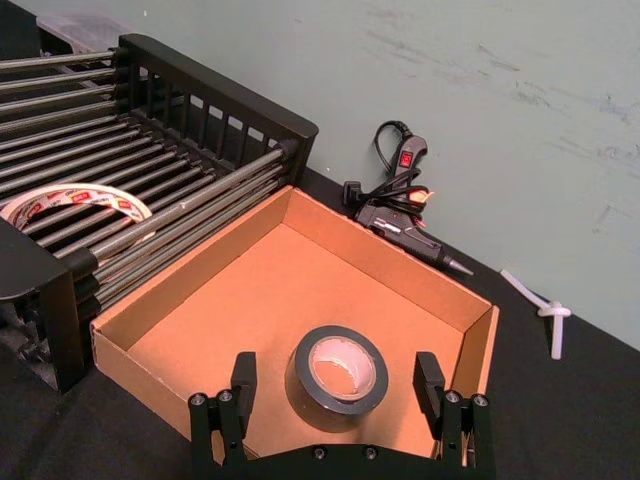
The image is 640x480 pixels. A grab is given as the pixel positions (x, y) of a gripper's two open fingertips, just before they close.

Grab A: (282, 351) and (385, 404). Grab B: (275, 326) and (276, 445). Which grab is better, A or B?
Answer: A

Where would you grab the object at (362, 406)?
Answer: [[279, 348], [386, 422]]

